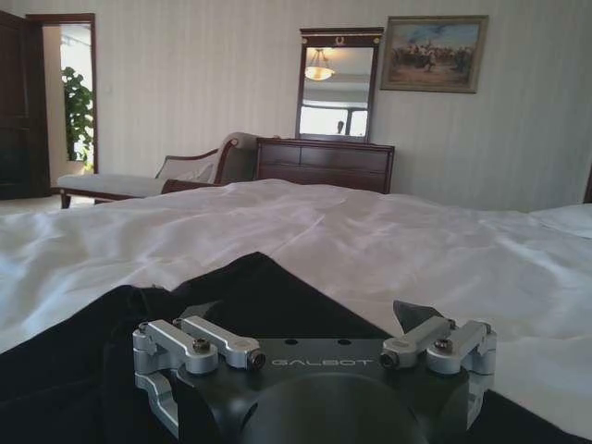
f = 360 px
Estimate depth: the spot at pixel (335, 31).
About 3.2 m

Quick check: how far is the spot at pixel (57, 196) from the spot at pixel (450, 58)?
About 4.5 m

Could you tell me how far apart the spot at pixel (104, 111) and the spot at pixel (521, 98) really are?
About 4.1 m

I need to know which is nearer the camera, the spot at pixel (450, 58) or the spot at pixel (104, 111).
The spot at pixel (450, 58)

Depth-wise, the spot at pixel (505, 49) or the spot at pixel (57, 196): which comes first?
The spot at pixel (505, 49)

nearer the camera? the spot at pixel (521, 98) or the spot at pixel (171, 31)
The spot at pixel (521, 98)

